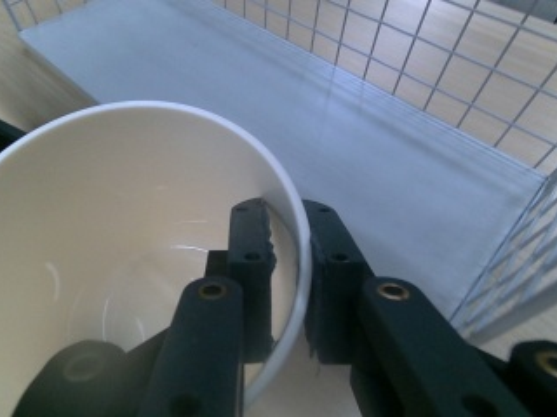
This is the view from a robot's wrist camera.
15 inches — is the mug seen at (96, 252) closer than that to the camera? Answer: Yes
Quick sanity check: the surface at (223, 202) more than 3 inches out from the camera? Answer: Yes
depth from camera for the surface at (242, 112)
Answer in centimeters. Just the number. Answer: 26.5
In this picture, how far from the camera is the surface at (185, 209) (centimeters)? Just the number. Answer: 17.2
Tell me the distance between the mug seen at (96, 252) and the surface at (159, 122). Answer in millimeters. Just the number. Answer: 74
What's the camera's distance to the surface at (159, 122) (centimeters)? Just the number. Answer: 12.8
